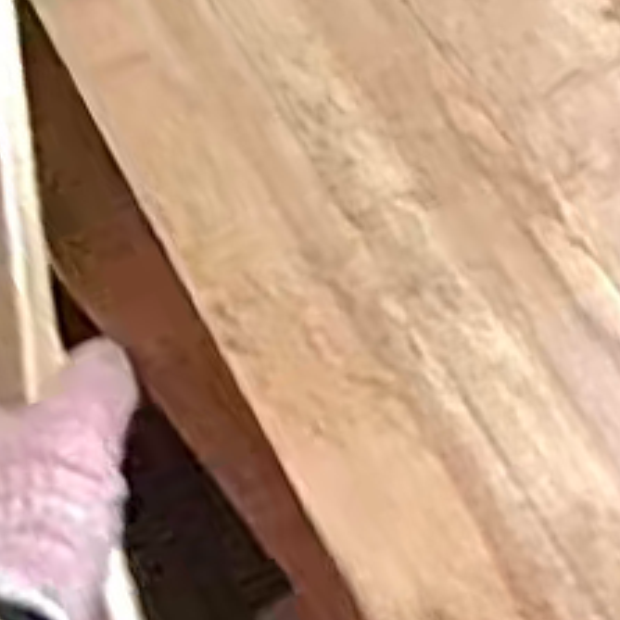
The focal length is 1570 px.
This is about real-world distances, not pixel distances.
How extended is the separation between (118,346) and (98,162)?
67 mm

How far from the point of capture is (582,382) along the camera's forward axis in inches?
19.31

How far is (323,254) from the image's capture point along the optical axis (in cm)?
53.4

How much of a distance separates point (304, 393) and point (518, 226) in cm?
9.0

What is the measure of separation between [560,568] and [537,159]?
14.4 centimetres

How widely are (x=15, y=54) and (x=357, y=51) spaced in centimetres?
12.9

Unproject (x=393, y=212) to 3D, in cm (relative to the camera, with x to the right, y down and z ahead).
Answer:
(2.9, -3.3, 53.5)

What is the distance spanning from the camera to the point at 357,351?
0.514m

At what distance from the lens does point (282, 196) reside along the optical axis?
21.65 inches

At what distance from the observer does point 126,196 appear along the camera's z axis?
1.879ft

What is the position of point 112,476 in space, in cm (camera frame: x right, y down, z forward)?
(-6.4, 5.4, 51.5)

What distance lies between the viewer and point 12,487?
0.493 meters

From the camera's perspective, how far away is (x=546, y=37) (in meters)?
0.554

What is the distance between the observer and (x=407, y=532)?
481mm

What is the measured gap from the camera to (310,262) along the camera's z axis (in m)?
0.534

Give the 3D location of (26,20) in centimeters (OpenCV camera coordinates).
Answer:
(-10.9, -11.1, 61.0)
